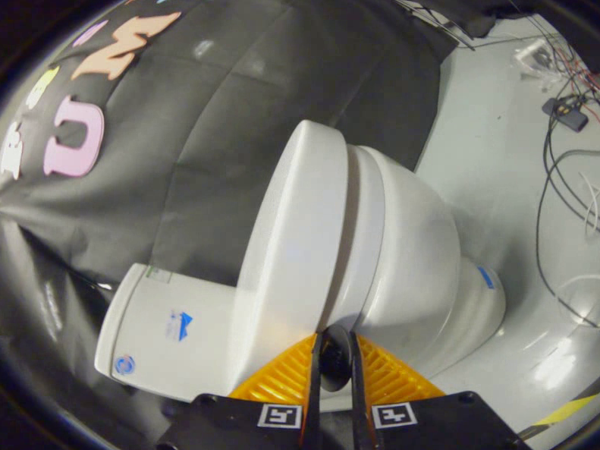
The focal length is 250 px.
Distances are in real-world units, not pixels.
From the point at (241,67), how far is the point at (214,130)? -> The estimated distance from the point at (214,130) to the point at (241,67) is 214 millimetres.
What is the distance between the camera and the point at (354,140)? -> The point at (354,140) sits 652 millimetres from the camera.
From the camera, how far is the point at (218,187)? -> The point at (218,187) appears at a camera distance of 666 millimetres.
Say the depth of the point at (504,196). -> The camera sees the point at (504,196) at a depth of 358 millimetres.
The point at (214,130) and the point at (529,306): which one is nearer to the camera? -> In the comparison between the point at (214,130) and the point at (529,306), the closer to the camera is the point at (529,306).
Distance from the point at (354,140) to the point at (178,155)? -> Between the point at (178,155) and the point at (354,140), the distance is 493 millimetres.
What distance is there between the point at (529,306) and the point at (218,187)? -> In the real scene, the point at (529,306) and the point at (218,187) are separated by 764 millimetres, point to point.
